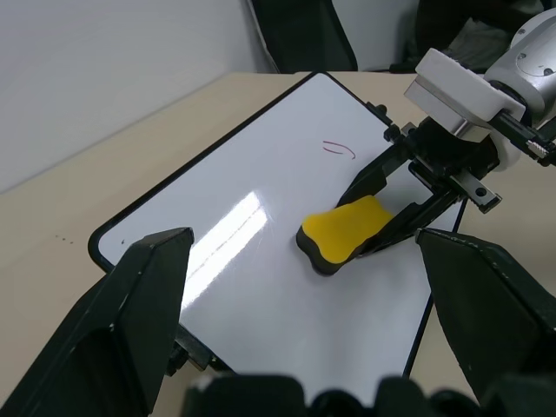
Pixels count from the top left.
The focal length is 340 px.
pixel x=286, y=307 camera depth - 0.21 metres
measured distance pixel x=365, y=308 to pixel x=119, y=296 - 0.19 metres
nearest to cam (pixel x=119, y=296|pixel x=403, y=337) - Pixel x=119, y=296
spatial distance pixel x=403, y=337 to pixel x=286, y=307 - 0.08 metres
